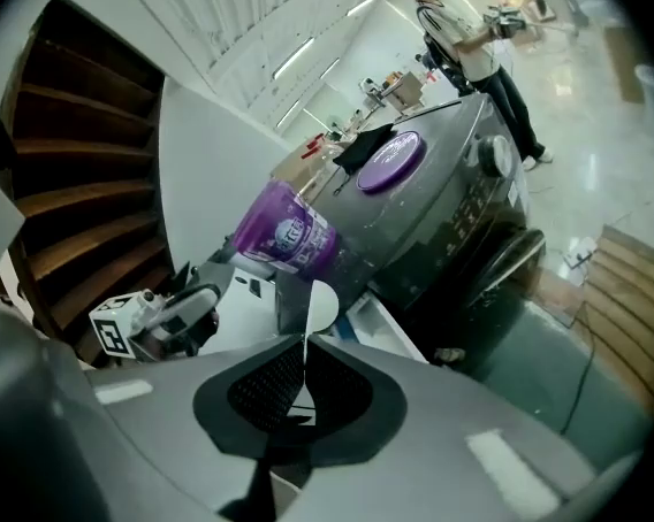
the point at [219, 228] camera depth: 141.2cm
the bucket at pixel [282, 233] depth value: 27.9cm
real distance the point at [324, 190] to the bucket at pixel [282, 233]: 41.9cm
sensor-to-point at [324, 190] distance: 62.7cm
